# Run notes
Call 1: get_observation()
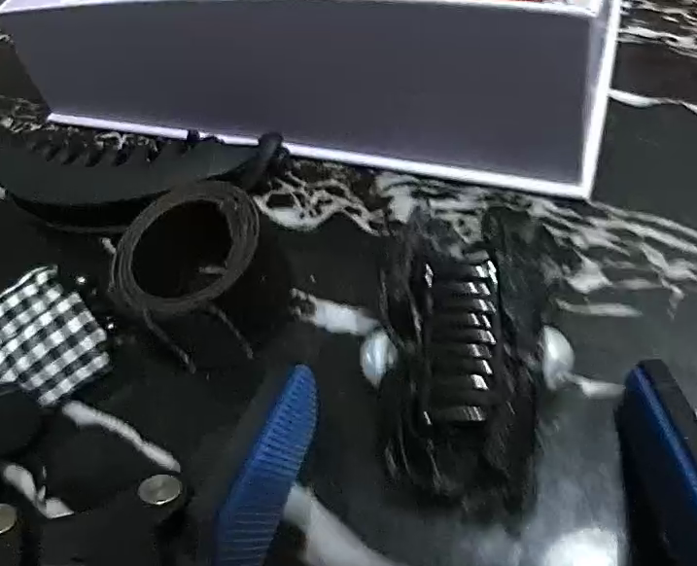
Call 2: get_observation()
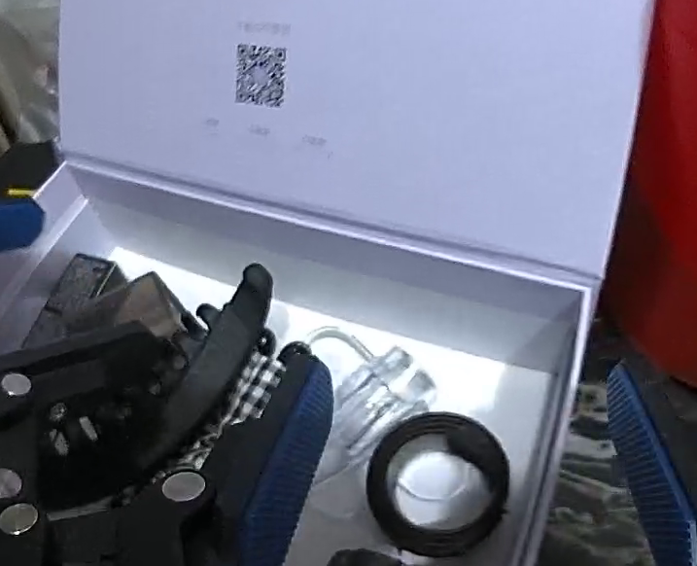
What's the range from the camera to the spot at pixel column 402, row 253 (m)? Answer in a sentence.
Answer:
The distance from the camera to the spot at pixel column 402, row 253 is 0.181m.
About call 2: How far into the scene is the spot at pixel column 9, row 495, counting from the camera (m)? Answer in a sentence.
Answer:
The spot at pixel column 9, row 495 appears at a camera distance of 0.083m.
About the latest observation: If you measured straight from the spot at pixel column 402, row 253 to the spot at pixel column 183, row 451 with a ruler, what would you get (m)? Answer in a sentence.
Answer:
The spot at pixel column 402, row 253 and the spot at pixel column 183, row 451 are 0.095m apart.
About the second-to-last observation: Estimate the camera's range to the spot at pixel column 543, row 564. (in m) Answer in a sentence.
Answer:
The camera depth at the spot at pixel column 543, row 564 is 0.108m.
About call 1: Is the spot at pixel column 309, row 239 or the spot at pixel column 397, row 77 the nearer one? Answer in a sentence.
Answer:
Of the spot at pixel column 397, row 77 and the spot at pixel column 309, row 239, the one nearer the lens is the spot at pixel column 397, row 77.
